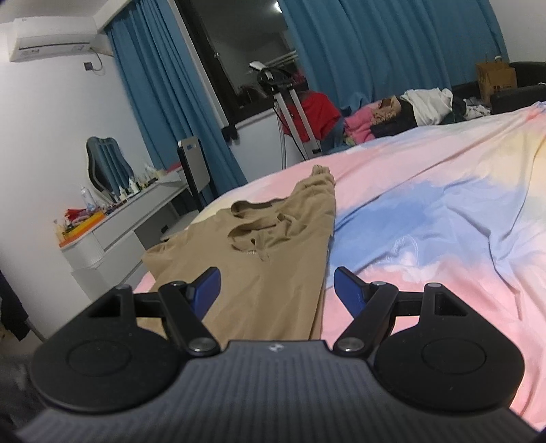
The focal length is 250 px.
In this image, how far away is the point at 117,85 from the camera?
5.439 ft

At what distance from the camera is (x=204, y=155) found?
170.5 cm

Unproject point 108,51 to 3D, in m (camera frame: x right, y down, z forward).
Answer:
(-1.507, -1.422, 1.535)

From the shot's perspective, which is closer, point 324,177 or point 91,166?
point 324,177

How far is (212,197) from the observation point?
1.788m

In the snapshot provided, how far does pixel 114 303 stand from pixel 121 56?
2.443 meters

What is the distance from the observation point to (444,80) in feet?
4.137

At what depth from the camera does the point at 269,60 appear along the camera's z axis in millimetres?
1714

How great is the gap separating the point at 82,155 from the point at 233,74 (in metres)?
1.318

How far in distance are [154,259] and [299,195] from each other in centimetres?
36.6

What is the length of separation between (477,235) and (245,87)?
1.976 m

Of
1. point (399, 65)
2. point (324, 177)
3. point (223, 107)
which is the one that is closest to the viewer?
point (324, 177)

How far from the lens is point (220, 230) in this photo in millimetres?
580

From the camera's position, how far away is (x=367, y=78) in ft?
4.653

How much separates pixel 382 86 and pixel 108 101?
2055mm

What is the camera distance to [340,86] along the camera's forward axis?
147.6cm

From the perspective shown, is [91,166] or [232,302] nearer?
[232,302]

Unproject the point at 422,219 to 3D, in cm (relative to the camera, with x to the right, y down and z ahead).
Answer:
(22.8, 1.3, 35.2)

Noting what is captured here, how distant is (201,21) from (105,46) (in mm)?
911

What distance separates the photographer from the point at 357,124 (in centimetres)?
136.9

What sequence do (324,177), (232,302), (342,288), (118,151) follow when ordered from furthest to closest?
1. (118,151)
2. (324,177)
3. (232,302)
4. (342,288)

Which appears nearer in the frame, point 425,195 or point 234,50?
point 425,195

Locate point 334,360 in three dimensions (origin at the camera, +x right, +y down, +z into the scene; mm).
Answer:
(13, 35, 50)
